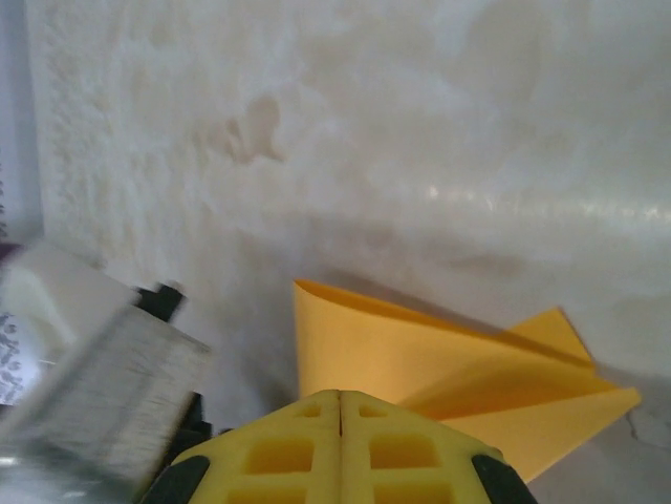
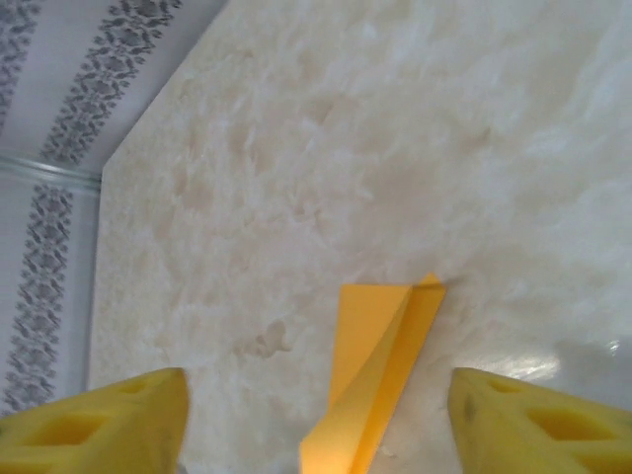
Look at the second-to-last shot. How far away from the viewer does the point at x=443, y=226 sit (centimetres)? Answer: around 11.3 centimeters
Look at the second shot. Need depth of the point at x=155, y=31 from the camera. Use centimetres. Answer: around 53.5 centimeters
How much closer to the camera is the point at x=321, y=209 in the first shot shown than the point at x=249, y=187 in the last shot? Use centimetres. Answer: 23.8 centimeters
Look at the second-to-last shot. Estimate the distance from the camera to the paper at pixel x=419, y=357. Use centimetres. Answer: around 11.4 centimeters
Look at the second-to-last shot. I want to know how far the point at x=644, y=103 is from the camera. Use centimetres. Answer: around 7.9 centimeters
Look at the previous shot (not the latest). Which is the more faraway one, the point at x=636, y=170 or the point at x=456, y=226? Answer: the point at x=456, y=226
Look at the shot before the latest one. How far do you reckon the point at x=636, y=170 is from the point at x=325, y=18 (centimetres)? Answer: around 10.5 centimeters
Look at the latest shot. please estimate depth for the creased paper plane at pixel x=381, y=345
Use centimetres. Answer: around 22.5 centimeters
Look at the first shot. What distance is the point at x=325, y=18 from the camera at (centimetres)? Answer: around 13.7 centimeters
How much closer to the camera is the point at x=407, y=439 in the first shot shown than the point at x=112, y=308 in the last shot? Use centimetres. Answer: 55.5 centimeters
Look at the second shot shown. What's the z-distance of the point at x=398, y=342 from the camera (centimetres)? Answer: around 22.4 centimeters
